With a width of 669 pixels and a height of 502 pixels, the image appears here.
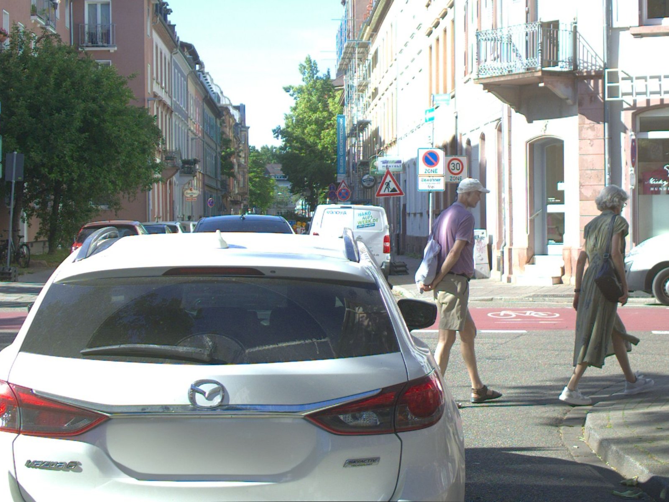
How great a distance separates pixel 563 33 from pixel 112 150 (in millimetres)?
15472

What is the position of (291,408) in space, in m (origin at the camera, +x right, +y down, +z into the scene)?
(-0.14, 0.50, 4.55)

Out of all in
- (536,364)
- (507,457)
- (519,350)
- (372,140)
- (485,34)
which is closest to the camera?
(507,457)

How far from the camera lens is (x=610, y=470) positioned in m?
8.88

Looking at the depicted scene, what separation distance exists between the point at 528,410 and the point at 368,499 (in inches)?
265

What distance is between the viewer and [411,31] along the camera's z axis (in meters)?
59.5

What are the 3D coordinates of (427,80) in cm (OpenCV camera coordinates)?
(351, -635, 5380)

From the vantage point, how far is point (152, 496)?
437cm

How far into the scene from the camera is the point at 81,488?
4.57m

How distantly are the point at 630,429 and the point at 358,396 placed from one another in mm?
5678

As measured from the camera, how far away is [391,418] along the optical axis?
461 cm

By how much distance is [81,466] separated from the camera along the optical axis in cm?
457

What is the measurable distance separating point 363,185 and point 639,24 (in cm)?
4614

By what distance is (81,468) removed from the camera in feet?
14.8

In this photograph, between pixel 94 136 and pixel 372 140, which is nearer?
pixel 94 136

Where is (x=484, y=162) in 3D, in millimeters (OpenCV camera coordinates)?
(3865, -2258, 36856)

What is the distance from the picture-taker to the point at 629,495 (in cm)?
811

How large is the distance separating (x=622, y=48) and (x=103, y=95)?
1901 centimetres

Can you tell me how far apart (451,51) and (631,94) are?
18.0 metres

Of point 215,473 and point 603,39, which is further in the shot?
point 603,39

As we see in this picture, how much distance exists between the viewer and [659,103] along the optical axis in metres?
28.1

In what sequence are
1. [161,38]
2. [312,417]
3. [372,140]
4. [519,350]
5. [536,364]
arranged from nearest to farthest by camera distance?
[312,417] → [536,364] → [519,350] → [161,38] → [372,140]
